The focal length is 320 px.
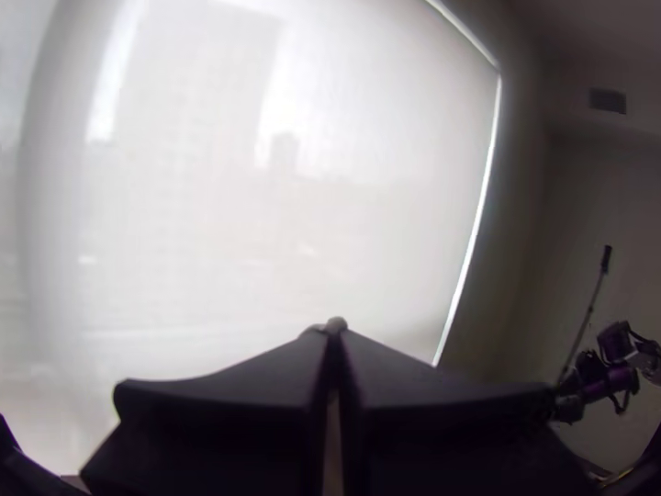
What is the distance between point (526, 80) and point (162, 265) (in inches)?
68.82

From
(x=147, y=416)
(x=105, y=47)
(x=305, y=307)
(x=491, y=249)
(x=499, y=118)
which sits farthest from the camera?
(x=491, y=249)

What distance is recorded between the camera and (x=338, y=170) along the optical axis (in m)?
0.72

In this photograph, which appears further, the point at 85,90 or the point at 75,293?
the point at 75,293

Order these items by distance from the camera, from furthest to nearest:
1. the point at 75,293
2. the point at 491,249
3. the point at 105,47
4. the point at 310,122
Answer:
the point at 491,249 > the point at 310,122 > the point at 75,293 > the point at 105,47

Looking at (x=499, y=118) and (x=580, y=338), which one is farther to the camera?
(x=580, y=338)

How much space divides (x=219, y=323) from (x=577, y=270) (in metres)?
1.87

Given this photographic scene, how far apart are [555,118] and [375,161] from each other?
146.6 centimetres

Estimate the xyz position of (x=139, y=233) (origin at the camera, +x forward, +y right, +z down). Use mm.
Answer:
(486, -337, -27)

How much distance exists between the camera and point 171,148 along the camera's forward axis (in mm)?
483

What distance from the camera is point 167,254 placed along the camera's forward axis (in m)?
0.53

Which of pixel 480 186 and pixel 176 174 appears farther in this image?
pixel 480 186

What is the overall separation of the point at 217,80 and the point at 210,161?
15.4 centimetres

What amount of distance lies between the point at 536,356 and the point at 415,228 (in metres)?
1.45

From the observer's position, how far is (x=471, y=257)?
1208 mm

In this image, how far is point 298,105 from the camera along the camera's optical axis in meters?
0.61

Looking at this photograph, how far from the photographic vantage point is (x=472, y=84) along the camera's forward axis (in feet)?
3.12

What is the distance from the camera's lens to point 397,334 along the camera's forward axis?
103.0cm

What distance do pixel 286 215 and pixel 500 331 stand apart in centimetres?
173.3

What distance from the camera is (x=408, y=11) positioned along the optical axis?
706 mm

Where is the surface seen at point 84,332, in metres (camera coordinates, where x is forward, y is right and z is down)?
(0.444, -0.457, 0.153)

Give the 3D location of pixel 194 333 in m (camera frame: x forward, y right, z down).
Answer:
(0.595, -0.282, 0.176)

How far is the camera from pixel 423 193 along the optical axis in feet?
3.01
